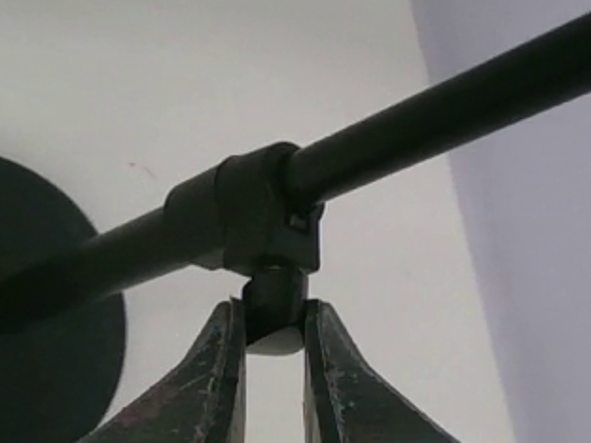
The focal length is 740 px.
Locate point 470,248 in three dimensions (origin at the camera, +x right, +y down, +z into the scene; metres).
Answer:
(0.139, 0.022, 0.586)

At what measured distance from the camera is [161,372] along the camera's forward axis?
305 mm

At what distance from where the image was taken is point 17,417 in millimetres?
238

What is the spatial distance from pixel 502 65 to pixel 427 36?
539 millimetres

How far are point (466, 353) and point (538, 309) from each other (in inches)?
3.71

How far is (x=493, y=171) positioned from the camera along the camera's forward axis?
0.603m

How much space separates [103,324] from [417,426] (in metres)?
0.206

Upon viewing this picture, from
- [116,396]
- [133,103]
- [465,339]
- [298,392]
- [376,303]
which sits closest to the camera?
[116,396]

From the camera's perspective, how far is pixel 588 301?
1.833 ft

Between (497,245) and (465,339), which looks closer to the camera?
(465,339)

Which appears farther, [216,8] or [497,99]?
[216,8]

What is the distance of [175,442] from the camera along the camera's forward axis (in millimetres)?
82

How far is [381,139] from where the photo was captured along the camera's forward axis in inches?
5.22

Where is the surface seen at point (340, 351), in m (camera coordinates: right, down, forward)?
(0.007, 0.020, 0.116)

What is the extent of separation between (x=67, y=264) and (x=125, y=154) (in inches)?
5.16

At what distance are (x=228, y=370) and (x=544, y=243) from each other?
1.687ft

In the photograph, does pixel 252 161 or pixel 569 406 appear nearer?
pixel 252 161

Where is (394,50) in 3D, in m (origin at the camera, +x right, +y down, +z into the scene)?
(0.075, -0.128, 0.557)

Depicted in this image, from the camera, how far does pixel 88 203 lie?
297 mm

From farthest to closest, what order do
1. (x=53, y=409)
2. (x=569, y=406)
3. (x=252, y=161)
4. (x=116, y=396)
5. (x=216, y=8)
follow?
(x=569, y=406), (x=216, y=8), (x=116, y=396), (x=53, y=409), (x=252, y=161)

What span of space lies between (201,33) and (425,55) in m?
0.306

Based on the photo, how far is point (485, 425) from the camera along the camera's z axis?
1.702 feet

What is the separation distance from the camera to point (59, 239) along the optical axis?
0.894ft
